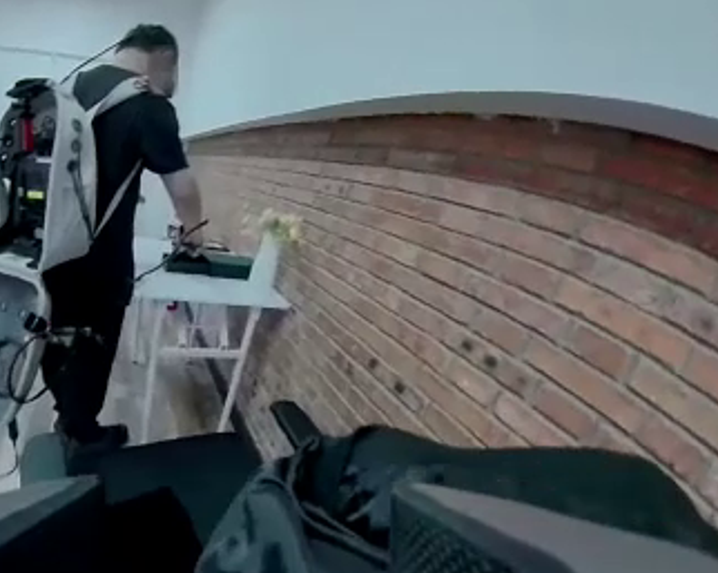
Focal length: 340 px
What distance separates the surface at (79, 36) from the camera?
That's 201.8 centimeters.
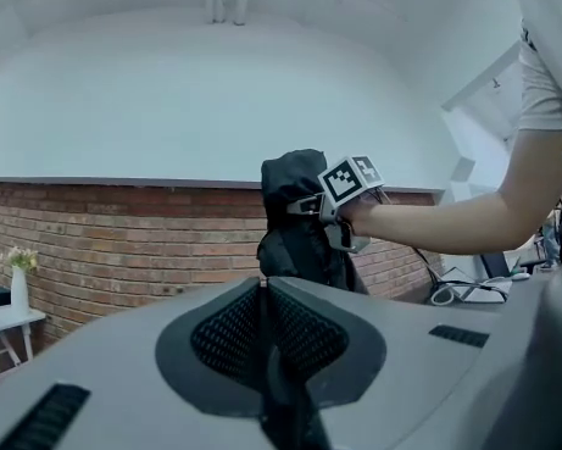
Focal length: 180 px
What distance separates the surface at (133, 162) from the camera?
That's 60.2 centimeters.
